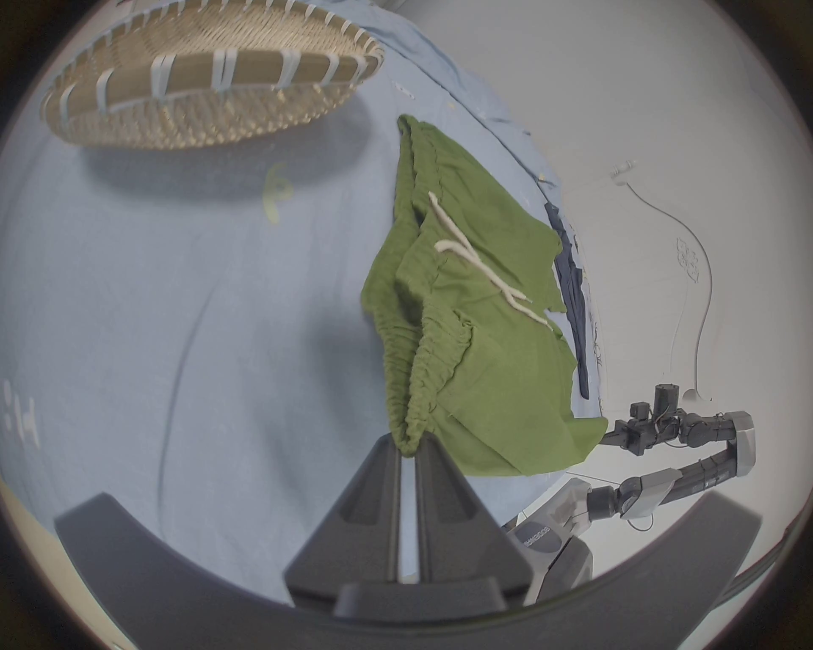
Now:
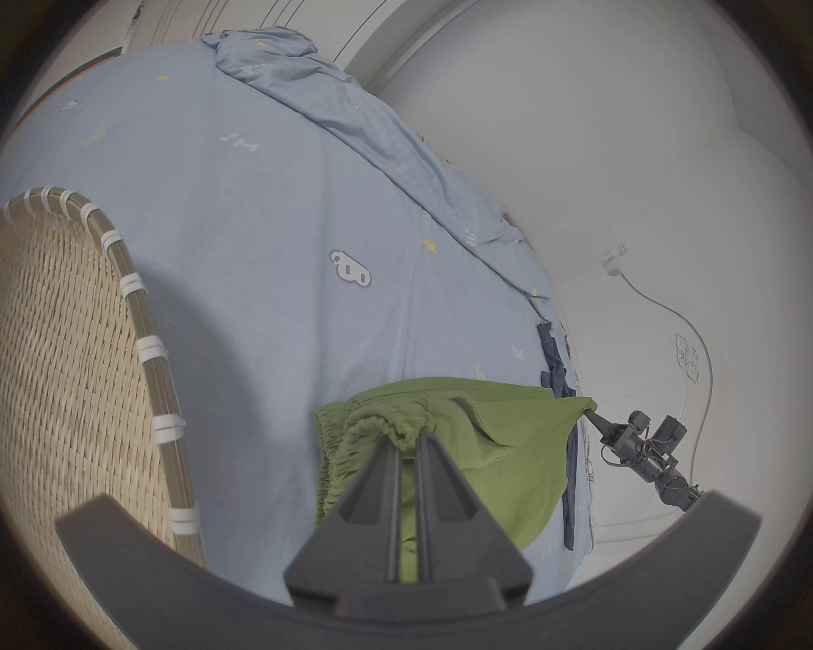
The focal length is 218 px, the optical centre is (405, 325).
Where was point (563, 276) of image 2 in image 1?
[573, 185]
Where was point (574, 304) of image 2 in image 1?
[583, 209]
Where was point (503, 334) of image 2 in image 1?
[511, 178]
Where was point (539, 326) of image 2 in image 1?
[546, 206]
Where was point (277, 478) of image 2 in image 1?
[376, 130]
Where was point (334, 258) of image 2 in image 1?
[393, 83]
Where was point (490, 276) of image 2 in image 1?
[499, 145]
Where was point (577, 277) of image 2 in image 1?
[586, 187]
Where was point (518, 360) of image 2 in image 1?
[525, 201]
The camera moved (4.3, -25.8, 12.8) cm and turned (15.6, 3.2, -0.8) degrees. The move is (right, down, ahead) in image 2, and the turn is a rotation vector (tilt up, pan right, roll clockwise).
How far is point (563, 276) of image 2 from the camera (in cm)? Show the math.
In image 1: (573, 185)
Lens distortion: too large to triangulate
Depth by eye ≈ 116.4 cm
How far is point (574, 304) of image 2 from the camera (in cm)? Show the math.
In image 1: (583, 209)
Lens distortion: too large to triangulate
Depth by eye ≈ 104.3 cm
